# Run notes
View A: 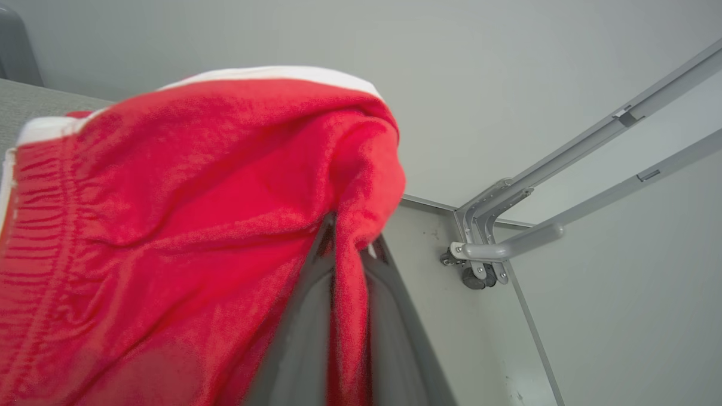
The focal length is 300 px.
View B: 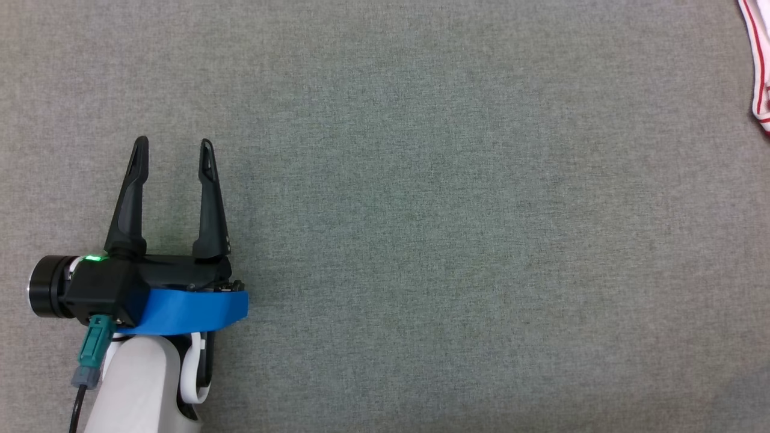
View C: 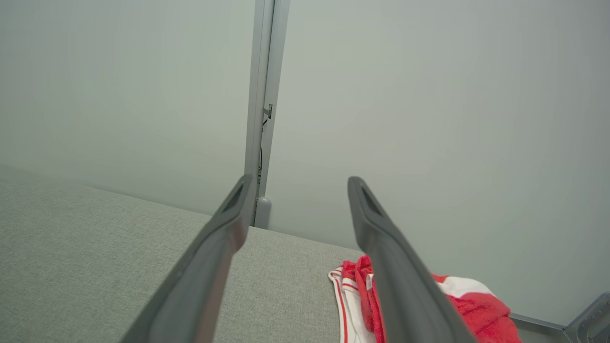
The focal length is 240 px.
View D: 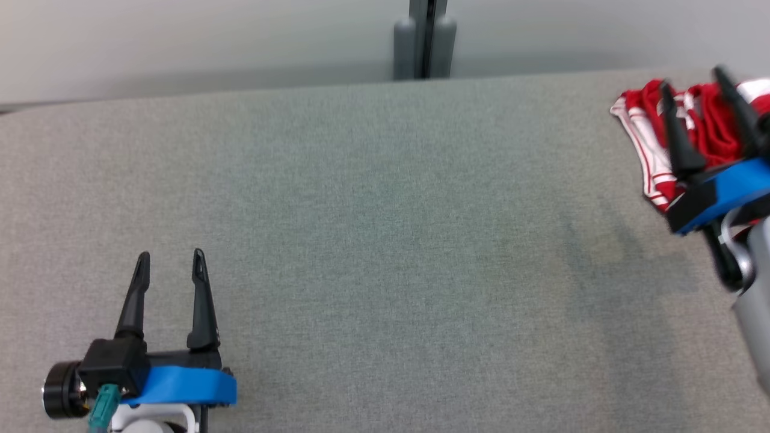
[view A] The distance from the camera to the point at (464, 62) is 48.9 centimeters.
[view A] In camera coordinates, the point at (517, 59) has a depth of 48.7 centimeters.
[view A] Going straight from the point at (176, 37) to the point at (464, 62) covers 43.9 centimeters.
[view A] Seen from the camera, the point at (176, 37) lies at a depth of 38.7 centimeters.
